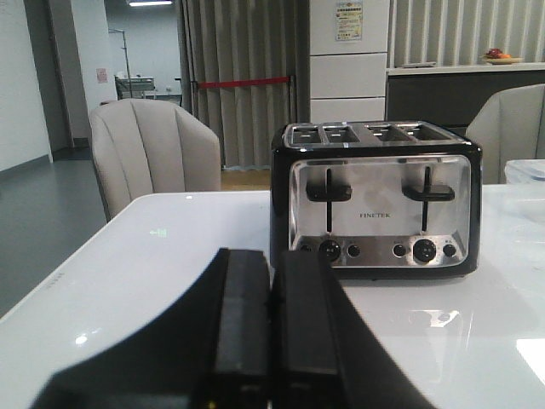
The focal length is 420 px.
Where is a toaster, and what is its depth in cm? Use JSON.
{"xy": [379, 196], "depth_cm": 50.5}
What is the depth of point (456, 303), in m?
0.484
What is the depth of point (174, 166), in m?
1.667
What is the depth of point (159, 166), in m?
1.637
